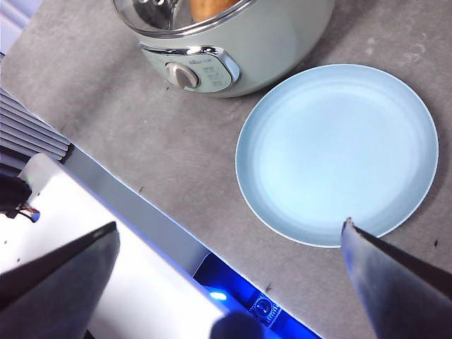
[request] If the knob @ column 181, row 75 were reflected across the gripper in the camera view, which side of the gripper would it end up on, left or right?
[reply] Right
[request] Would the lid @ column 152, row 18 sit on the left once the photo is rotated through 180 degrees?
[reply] No
